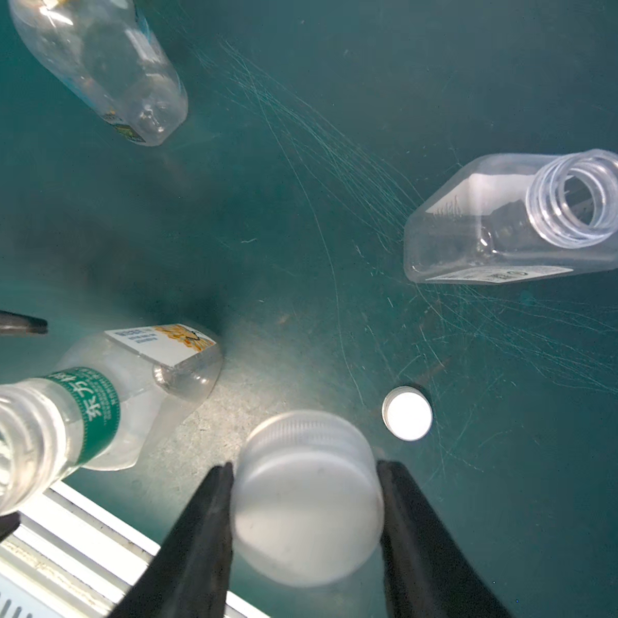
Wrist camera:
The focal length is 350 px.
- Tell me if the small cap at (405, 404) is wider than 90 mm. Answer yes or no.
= no
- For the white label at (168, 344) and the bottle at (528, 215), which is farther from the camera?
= white label
